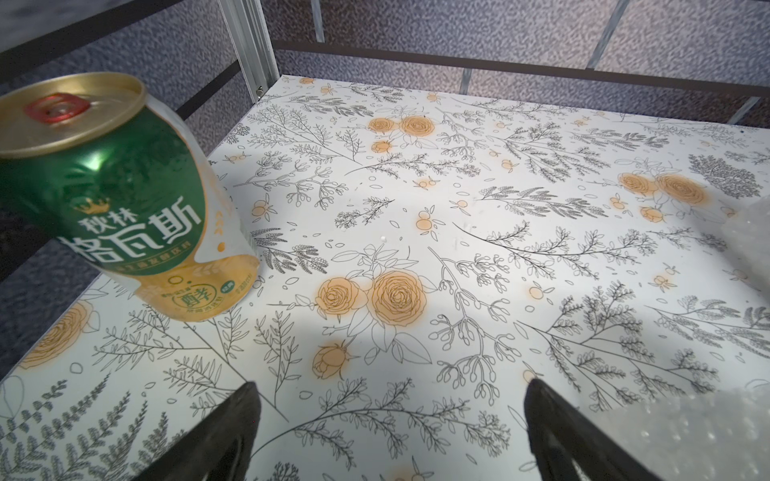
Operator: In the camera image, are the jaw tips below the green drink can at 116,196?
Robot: yes
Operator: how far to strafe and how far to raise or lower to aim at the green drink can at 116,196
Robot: left 9.8 centimeters, then up 5.7 centimeters
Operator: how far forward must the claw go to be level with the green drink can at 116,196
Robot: 3.1 centimeters
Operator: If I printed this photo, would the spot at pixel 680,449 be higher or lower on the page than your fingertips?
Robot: lower
